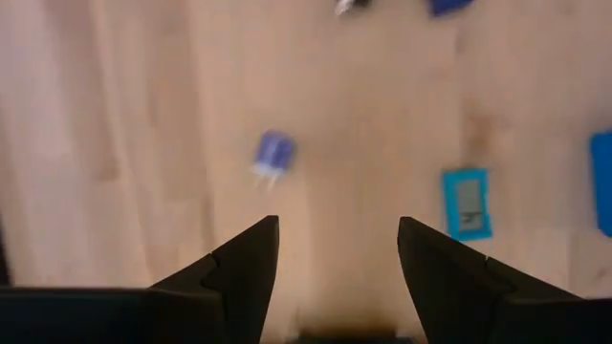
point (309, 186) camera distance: 30 cm
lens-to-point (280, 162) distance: 27 cm
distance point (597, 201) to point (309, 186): 26 cm
